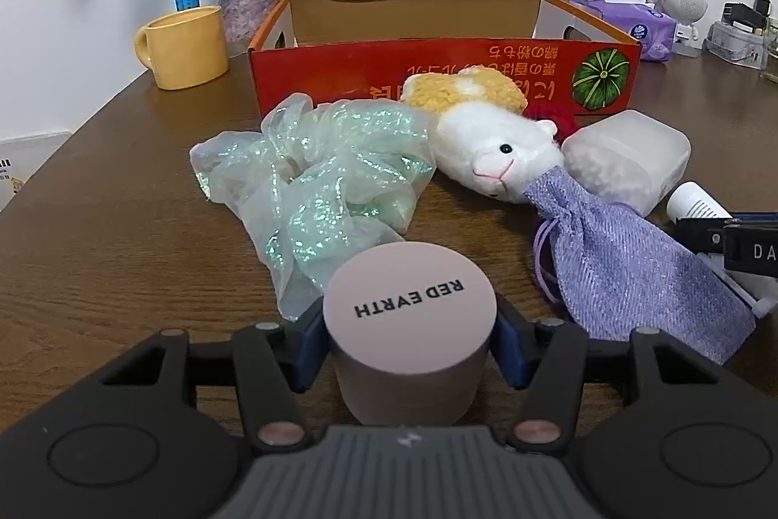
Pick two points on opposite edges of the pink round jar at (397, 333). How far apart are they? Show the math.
Physical size ~ 4.6 cm
Edge pixels: (328, 333), (490, 333)
Size in pixels = 490 - 328 = 162 px
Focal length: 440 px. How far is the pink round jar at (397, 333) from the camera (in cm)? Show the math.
Distance from the camera = focal length * physical size / size in pixels = 440 * 4.6 / 162 = 12.5 cm
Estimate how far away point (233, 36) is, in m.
0.546
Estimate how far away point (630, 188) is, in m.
0.231
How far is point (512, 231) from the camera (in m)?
0.244
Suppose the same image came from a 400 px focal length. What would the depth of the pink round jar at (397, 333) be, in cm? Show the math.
Distance from the camera = focal length * physical size / size in pixels = 400 * 4.6 / 162 = 11.4 cm
